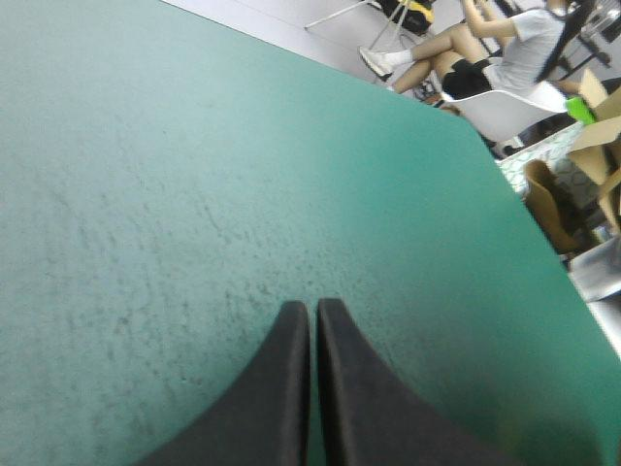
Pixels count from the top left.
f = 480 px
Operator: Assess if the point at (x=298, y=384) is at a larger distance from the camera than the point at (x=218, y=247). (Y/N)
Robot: N.
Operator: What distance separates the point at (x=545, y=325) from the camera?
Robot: Approximately 59.3 cm.
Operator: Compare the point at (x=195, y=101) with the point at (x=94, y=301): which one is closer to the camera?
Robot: The point at (x=94, y=301).
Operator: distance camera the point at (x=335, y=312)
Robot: Approximately 10.7 cm.
